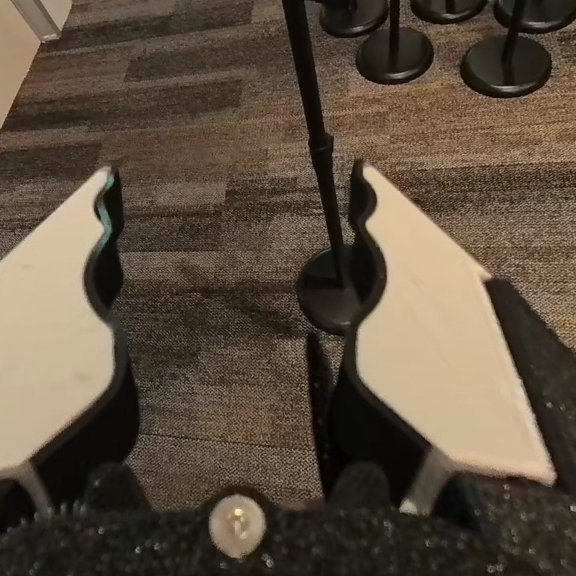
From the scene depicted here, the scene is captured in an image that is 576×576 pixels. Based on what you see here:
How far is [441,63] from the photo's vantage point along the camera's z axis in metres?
1.52

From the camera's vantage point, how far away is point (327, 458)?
0.83m

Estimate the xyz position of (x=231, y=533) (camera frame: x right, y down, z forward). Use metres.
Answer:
(-0.007, 0.025, 0.057)

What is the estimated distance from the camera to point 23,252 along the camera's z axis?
9.3 cm

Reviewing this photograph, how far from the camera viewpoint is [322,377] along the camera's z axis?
93.1cm

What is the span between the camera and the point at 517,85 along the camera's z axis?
4.571 ft

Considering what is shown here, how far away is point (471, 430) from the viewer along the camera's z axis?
0.07 m

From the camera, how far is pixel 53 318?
80mm

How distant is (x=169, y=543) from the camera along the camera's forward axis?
0.05 m

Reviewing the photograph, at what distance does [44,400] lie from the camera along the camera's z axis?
69 millimetres

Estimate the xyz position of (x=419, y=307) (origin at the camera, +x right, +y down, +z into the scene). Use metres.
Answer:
(0.022, 0.002, 0.088)

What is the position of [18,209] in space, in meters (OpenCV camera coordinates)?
(-0.951, -0.290, 1.592)
